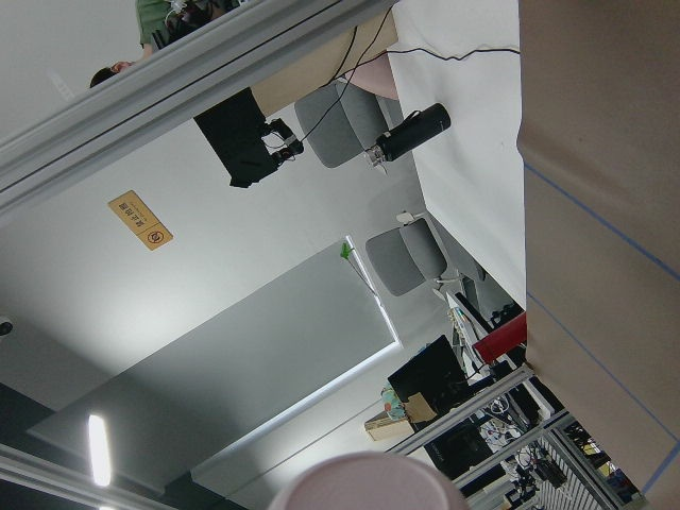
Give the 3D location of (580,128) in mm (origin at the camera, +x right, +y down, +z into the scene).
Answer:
(307, -161, 631)

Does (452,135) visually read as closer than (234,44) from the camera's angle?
No

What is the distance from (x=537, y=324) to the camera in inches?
45.73

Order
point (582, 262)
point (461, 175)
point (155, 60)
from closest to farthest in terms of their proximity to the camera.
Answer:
point (155, 60) < point (582, 262) < point (461, 175)

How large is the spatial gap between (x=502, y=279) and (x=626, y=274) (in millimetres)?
802

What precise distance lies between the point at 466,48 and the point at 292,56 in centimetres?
61.0

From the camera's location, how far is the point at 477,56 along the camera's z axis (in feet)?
3.149

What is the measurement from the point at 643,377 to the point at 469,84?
2.162 ft

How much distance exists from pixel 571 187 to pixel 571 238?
11.3 centimetres

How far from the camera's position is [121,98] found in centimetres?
44.3

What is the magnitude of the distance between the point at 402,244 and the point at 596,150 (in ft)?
8.285

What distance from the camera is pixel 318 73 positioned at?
3.983 feet

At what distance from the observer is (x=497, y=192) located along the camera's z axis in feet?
3.967

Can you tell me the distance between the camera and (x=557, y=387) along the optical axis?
1.282 metres

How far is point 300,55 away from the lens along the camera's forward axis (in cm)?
49.5

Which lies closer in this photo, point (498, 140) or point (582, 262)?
point (582, 262)

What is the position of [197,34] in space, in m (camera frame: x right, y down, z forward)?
(-0.134, -0.203, 0.455)

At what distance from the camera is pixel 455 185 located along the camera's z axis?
4.732 ft

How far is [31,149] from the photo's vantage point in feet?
1.435

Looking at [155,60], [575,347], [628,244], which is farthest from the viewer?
[575,347]

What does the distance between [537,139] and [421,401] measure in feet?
5.581

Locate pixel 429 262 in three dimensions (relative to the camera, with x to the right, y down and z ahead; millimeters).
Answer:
(559, 61, 3106)
